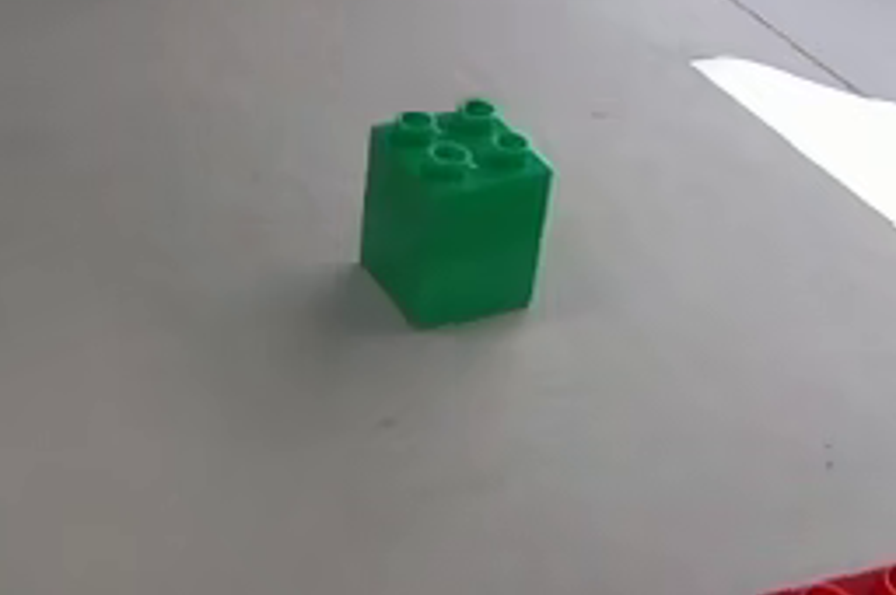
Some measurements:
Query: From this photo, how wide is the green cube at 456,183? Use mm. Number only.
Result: 40
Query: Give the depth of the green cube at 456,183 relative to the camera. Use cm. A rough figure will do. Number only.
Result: 29
